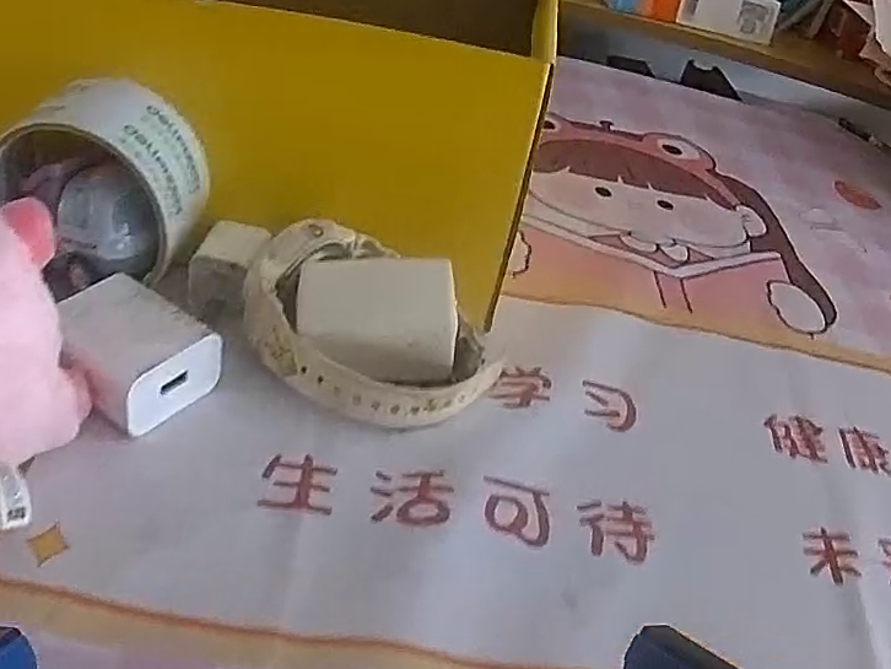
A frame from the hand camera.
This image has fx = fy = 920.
If the white charger block @ x=149, y=356 were slid straight up to the top edge of the photo, would it still be in the left half?
yes

For a vector drawn from the pale rectangular block @ x=373, y=319 to the white charger block @ x=149, y=356 in image coordinates, does its horizontal component point right or left?
left

If the smaller greyish block @ x=228, y=258 is pushed straight away from the pale rectangular block @ x=373, y=319, which way does the smaller greyish block @ x=228, y=258 slide in the image, right or left?
left

